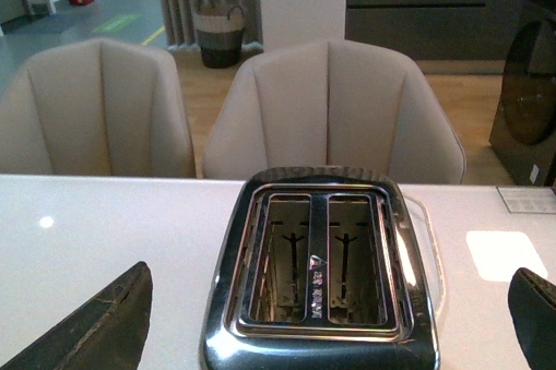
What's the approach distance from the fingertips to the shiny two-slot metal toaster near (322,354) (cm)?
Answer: To be level with the shiny two-slot metal toaster near (322,354), the gripper must still advance 9.8cm.
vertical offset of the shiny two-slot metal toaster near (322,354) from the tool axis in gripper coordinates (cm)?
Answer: The up/down move of the end effector in its own frame that lines it up with the shiny two-slot metal toaster near (322,354) is 14.9cm down.
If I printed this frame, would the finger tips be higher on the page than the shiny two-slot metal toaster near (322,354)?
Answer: Yes.
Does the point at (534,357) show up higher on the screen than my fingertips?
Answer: No.
